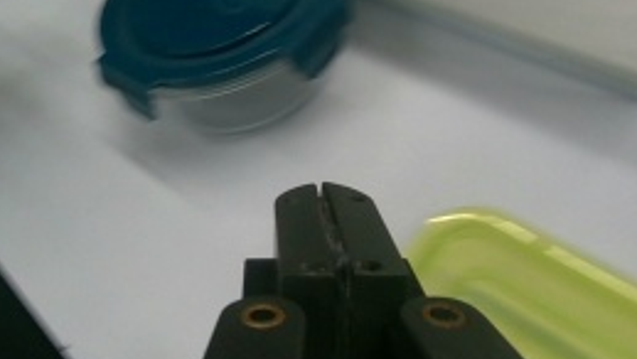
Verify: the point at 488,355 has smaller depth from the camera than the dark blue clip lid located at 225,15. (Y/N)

Y

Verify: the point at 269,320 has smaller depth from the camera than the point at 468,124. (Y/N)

Y

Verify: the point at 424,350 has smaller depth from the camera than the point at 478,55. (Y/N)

Y

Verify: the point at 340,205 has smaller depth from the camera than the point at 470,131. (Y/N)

Y

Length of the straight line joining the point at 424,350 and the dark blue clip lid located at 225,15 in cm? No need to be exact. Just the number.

26

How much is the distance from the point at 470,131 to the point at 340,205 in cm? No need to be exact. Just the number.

21

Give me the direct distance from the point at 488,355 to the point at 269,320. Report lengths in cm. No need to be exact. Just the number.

3

